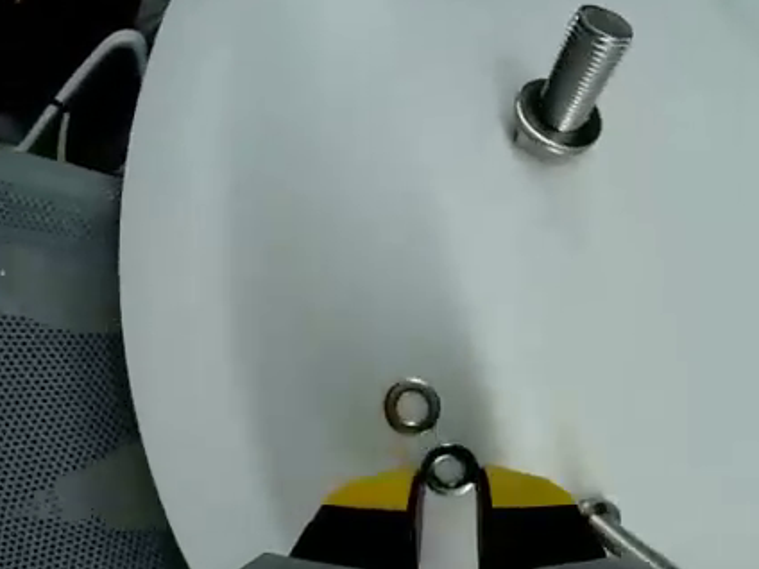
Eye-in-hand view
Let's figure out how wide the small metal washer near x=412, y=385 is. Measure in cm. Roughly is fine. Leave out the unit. 2
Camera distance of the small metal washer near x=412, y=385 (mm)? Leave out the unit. 128
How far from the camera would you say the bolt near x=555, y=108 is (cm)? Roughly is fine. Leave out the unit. 12
